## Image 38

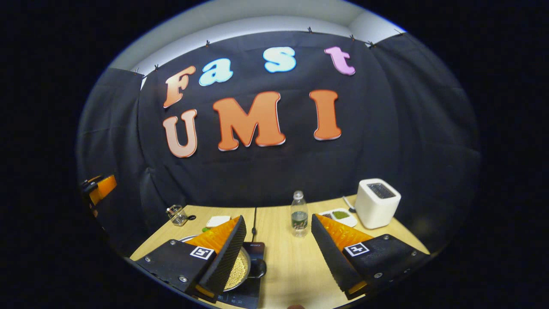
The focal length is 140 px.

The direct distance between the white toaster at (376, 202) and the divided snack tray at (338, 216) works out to 19.8 centimeters.
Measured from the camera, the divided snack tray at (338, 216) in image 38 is 50.3 centimeters away.
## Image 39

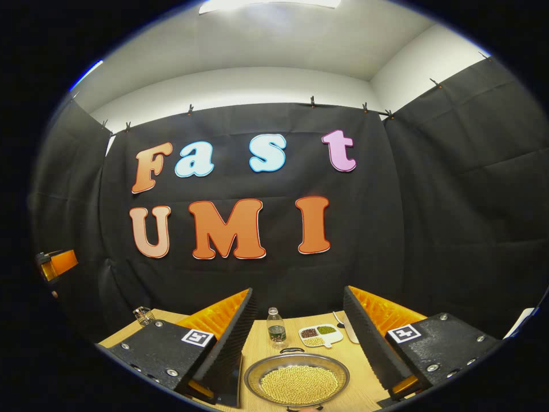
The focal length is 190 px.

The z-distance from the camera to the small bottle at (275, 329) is 48.0 centimeters.
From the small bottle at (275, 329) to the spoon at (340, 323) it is 33.0 centimeters.
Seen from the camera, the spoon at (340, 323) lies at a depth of 60.3 centimeters.
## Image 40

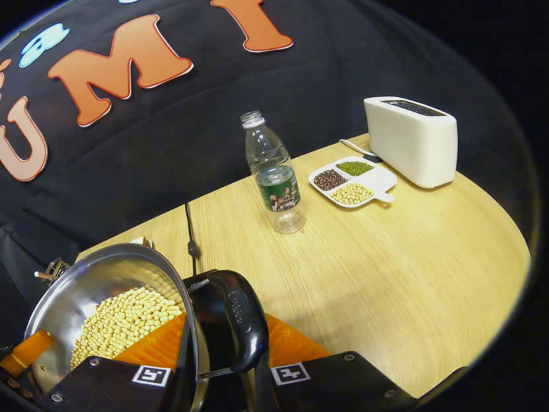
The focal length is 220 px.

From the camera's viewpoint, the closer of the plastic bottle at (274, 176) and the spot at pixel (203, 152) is the plastic bottle at (274, 176).
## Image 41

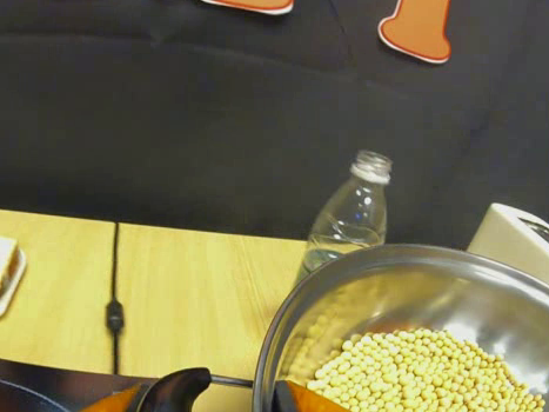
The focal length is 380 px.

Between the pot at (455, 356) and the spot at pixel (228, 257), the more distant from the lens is the spot at pixel (228, 257).
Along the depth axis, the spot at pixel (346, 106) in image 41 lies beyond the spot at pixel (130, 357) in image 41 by 24.7 centimeters.
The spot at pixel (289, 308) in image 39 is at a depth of 81.7 centimeters.
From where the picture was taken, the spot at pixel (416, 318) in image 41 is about 25.2 centimeters away.
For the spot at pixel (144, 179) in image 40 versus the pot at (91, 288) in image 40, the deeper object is the spot at pixel (144, 179) in image 40.
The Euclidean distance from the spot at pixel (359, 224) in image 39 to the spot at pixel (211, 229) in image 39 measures 76.1 centimeters.
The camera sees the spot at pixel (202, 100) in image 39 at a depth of 141.6 centimeters.
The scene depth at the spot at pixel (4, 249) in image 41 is 33.2 centimeters.
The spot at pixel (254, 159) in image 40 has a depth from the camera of 29.0 centimeters.
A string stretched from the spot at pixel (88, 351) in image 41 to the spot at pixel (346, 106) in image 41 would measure 49.3 centimeters.
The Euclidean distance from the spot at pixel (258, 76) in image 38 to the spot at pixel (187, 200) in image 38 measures 102.2 centimeters.
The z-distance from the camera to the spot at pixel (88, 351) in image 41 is 28.4 centimeters.
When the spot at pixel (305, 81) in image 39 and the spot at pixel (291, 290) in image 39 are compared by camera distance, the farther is the spot at pixel (305, 81) in image 39.
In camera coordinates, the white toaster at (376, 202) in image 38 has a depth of 36.1 centimeters.
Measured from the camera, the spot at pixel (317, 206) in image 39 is 90.6 centimeters away.
